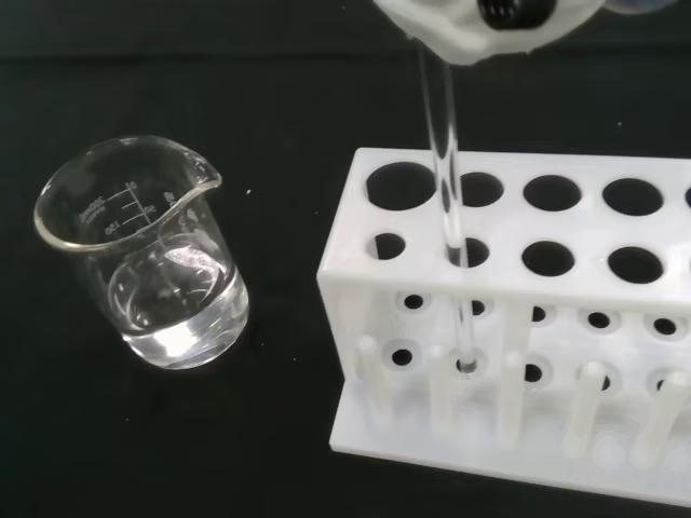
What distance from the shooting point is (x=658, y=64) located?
43.0cm

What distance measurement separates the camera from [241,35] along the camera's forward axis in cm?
52.2

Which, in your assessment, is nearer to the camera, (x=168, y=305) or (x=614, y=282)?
(x=614, y=282)

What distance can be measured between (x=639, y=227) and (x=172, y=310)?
0.651ft

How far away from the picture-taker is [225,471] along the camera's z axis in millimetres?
297

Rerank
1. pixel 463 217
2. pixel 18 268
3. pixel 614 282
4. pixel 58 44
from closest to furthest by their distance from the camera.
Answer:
1. pixel 614 282
2. pixel 463 217
3. pixel 18 268
4. pixel 58 44

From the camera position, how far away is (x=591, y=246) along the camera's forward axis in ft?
0.775

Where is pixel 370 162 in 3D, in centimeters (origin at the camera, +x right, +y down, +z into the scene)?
(0.9, -4.1, 27.6)

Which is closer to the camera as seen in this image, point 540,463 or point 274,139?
point 540,463

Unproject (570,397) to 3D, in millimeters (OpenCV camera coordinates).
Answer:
(96, 60, 287)

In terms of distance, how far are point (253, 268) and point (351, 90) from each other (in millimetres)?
161

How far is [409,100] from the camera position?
17.43 inches

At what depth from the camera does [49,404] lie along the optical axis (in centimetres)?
33.2

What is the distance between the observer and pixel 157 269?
0.286 metres

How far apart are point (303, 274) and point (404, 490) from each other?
0.131 m

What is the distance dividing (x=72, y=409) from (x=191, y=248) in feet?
0.349

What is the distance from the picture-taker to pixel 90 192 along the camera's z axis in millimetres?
305

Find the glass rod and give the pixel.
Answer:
(447, 194)
